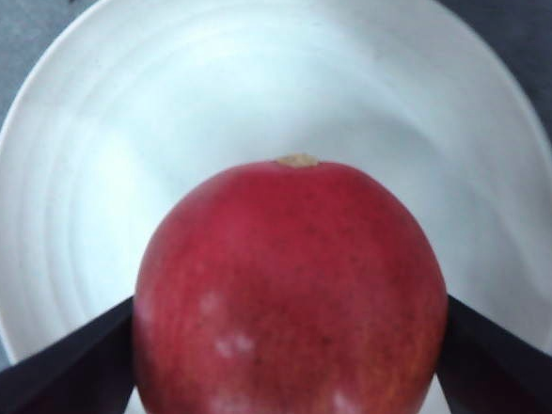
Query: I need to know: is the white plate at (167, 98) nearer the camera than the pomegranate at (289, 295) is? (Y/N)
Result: N.
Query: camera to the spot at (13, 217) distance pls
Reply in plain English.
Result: Around 170 millimetres.
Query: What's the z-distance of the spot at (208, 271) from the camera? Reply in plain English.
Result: The spot at (208, 271) sits about 86 millimetres away.
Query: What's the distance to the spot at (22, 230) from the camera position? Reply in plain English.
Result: Maybe 171 millimetres.
